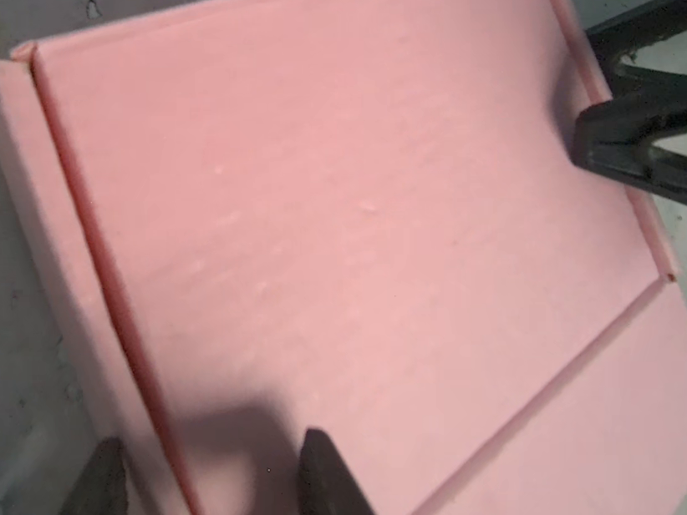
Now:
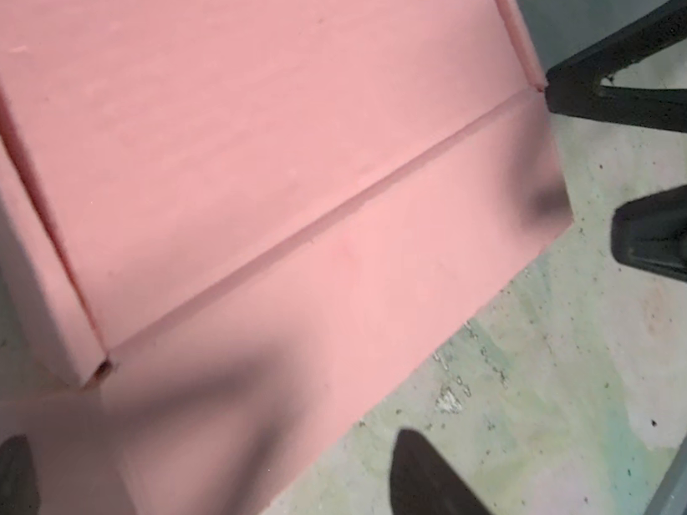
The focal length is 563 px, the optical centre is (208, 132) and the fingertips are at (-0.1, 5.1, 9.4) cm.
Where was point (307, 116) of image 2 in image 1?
[446, 346]
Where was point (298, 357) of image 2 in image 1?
out of view
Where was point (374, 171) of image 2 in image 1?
[513, 404]
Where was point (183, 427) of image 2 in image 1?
out of view
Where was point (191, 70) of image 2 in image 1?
[332, 318]
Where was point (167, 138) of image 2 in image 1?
[312, 405]
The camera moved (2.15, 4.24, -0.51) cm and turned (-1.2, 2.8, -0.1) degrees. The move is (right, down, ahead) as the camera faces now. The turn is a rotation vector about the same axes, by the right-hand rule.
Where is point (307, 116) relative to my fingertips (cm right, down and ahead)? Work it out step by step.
In image 1: (446, 346)
Lens distortion: small
Corrected for the turn = (446, 346) rotated by (1.2, -2.8, 0.1) degrees = (412, 329)
Disparity in y = 329 − 116 = 213 px
Pixels from centre = 329 − 132 = 197 px
Depth = (focal length × move down − pixels from centre × move ahead) ÷ disparity = (563 × 4.24 − 197 × (-0.51)) ÷ 213 = (2387.12 − (-100.47)) ÷ 213 = 2487.59 ÷ 213 = 11.7 cm
Right of the camera = (x − centre x) × depth ÷ focal length = (307 − 208) × 11.7 ÷ 563 = 2.1 cm
Down from the camera = (y − centre y) × depth ÷ focal length = (116 − 132) × 11.7 ÷ 563 = -0.3 cm
Offset = (right, down, depth) − fingertips = (2.1, -0.3, 11.7) − (-0.1, 5.1, 9.4) = (2.2, -5.4, 2.3) cm
Would the fingertips close on that exact spot? no
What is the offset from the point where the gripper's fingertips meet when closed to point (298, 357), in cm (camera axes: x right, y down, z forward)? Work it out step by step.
In image 1: out of view, so can't triangulate
Depth ≈ 11.3 cm
Right of the camera ≈ 1.8 cm
Down from the camera ≈ 4.2 cm
Offset = (right, down, depth) − fingertips = (1.8, 4.2, 11.3) − (-0.1, 5.1, 9.4) = (1.9, -0.9, 1.9) cm
Would the fingertips close on that exact spot? no
